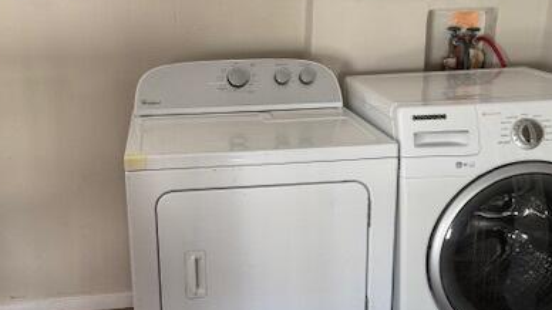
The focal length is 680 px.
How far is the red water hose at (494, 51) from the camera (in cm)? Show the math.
Endpoints: (479, 34), (507, 66)
Physical span ≈ 15.8 cm
Apparent span = √((507 − 479)² + (66 − 34)²) = 43 px
Distance = focal length × physical span ÷ apparent span = 680 × 15.8 ÷ 43 = 249.9 cm
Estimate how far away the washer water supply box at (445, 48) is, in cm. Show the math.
Endpoints: (425, 37), (495, 37)
Physical span ≈ 26.3 cm
Apparent span = 495 − 425 = 70 px
Distance = focal length × physical span ÷ apparent span = 680 × 26.3 ÷ 70 = 255.5 cm
